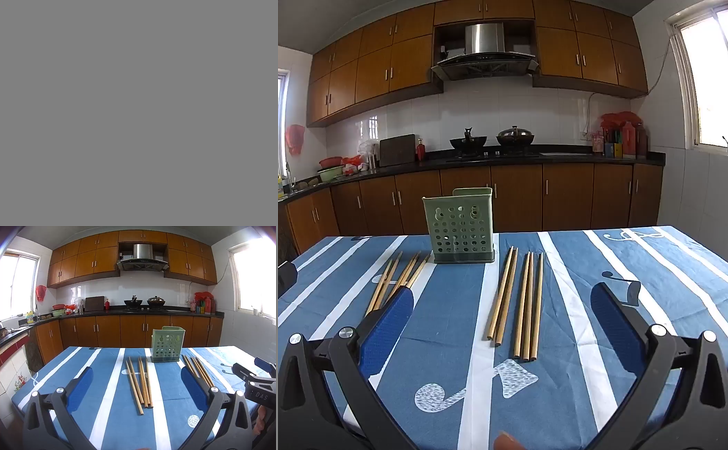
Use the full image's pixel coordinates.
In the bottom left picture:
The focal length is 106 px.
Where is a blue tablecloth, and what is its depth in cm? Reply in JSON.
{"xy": [110, 424], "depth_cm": 16.9}
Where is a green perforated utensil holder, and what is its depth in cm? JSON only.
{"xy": [166, 344], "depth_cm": 41.6}
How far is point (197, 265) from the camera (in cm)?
143.5
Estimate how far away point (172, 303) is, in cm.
202.8
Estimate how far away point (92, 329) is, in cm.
156.7
